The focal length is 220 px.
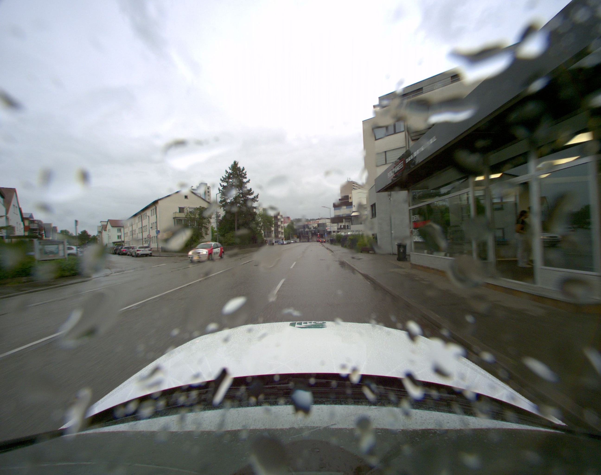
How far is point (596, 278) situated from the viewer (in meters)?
3.49

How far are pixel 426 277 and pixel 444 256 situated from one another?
0.81m

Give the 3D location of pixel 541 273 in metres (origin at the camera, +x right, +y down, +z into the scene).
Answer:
(4.56, 0.70, 4.34)

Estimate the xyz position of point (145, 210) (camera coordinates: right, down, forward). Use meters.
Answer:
(-33.35, -5.36, 47.12)

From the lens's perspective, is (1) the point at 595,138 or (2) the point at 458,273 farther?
(2) the point at 458,273

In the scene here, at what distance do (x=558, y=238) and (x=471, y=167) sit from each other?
2.24 metres

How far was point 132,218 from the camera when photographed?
197 feet

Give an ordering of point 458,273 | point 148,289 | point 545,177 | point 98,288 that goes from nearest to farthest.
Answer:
point 545,177, point 458,273, point 148,289, point 98,288

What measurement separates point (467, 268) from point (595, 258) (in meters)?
2.37

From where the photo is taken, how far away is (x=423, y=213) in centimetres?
829

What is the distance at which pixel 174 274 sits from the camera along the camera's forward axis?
1039 cm

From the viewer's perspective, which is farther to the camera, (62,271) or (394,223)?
(394,223)

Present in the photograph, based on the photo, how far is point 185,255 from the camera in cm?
2678

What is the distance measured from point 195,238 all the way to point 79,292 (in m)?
24.9

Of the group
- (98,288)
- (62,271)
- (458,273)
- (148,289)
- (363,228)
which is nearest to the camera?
(458,273)

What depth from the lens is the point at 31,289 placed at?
35.6 ft

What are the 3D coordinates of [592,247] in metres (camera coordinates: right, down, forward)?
(4.48, 0.17, 3.50)

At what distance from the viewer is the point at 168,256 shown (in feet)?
88.5

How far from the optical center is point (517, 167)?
6073 mm

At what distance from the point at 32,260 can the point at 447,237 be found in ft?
60.0

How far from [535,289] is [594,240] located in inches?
43.8

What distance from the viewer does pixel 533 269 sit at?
14.6 ft

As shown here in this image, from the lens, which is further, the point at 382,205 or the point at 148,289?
the point at 382,205
